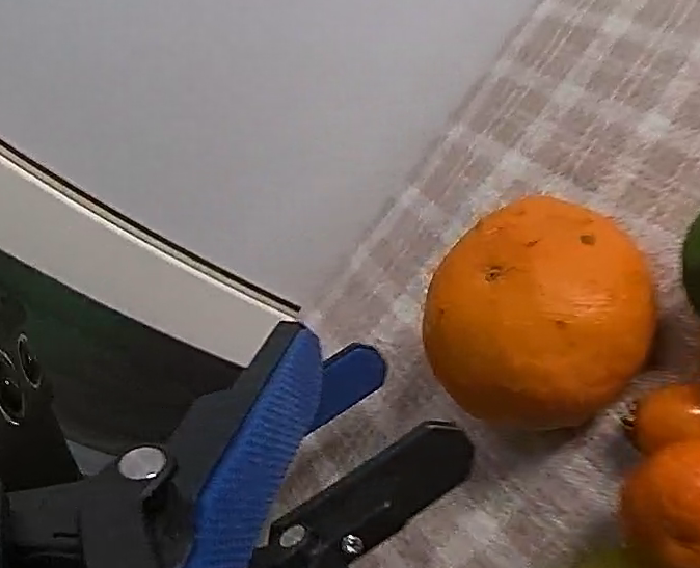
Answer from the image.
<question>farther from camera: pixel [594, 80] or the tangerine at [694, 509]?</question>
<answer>pixel [594, 80]</answer>
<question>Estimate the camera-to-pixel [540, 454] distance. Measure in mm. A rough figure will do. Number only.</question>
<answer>205</answer>
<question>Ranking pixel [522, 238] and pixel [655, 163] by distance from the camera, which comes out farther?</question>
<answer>pixel [655, 163]</answer>
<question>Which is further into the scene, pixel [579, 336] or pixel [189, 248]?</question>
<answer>pixel [189, 248]</answer>
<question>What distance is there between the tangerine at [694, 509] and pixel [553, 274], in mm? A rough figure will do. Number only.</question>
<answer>75</answer>
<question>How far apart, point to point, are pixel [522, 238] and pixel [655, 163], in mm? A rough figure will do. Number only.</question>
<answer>74</answer>
